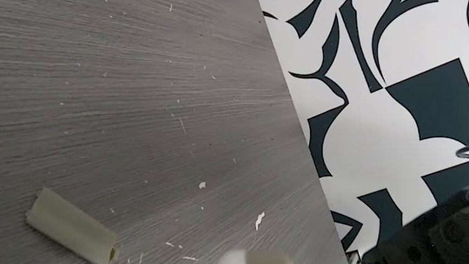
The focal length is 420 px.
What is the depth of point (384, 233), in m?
0.778
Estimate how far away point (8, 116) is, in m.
0.245
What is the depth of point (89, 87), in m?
0.311
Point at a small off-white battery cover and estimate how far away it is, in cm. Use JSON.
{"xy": [54, 215], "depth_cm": 24.8}
